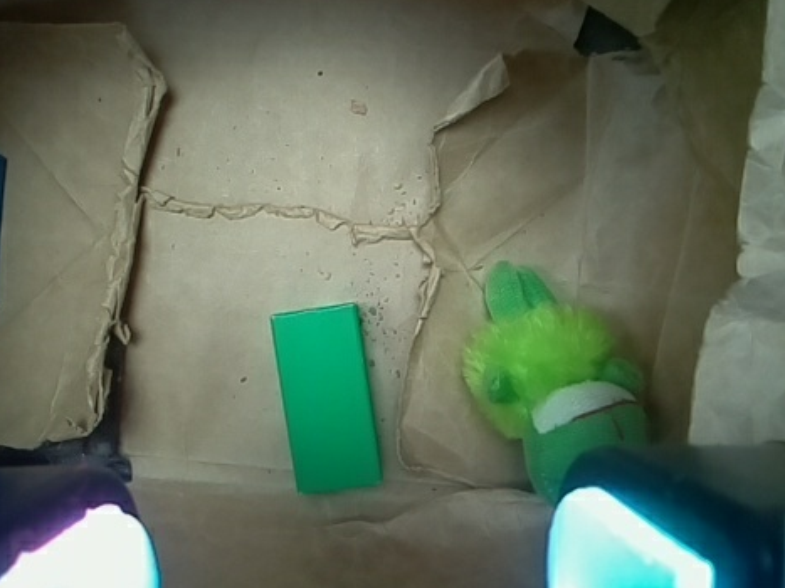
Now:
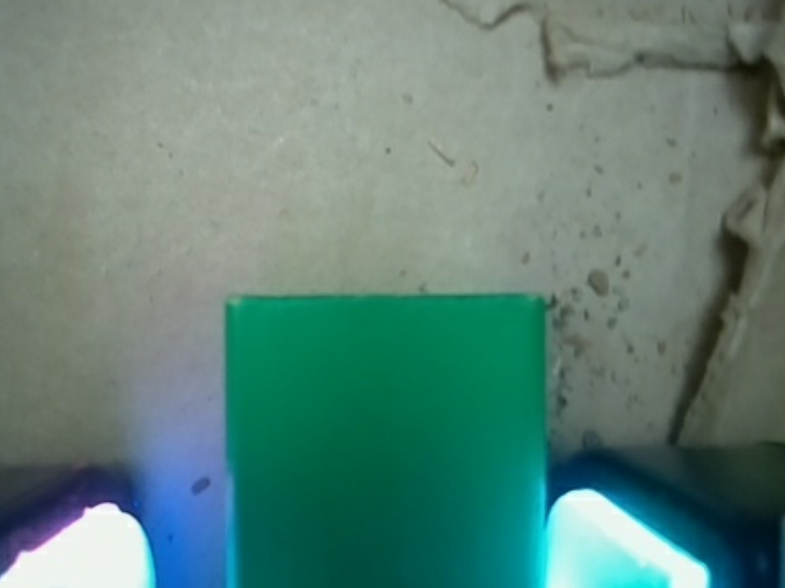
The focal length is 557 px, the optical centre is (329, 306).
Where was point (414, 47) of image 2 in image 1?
[308, 237]
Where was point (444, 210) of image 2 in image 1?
[319, 289]
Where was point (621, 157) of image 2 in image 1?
[378, 269]
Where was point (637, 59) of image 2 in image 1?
[382, 237]
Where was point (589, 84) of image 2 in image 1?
[367, 246]
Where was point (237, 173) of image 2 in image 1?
[254, 279]
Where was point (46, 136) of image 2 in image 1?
[193, 269]
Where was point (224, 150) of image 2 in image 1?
[249, 272]
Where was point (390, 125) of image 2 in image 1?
[301, 262]
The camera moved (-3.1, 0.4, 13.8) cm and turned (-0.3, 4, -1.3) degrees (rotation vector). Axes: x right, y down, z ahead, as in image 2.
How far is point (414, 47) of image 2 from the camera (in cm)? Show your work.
Same point in image 1: (308, 237)
Lens distortion: small
With the camera's turn undone = (308, 237) rotated by (0.3, -4, 1.3) degrees = (270, 233)
Parallax in y = 233 − 47 = 186 px
Pixels from centre = 233 − 306 = -73 px
Depth = (focal length × move down − pixels from centre × move ahead) / parallax = (557 × 0.4 − (-73) × 13.8) / 186 = (222.8 − (-1007.4)) / 186 = 1230.2 / 186 = 6.6 cm
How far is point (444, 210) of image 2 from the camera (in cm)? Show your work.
Same point in image 1: (319, 289)
Lens distortion: small
With the camera's turn undone = (319, 289) rotated by (0.3, -4, 1.3) degrees = (280, 285)
Parallax in x = 280 − 444 = -164 px
Pixels from centre = 280 − 329 = -49 px
Depth = (focal length × move right − pixels from centre × move ahead) / parallax = (557 × (-3.1) − (-49) × 13.8) / (-164) = (-1726.7 − (-676.2)) / (-164) = -1050.5 / (-164) = 6.4 cm
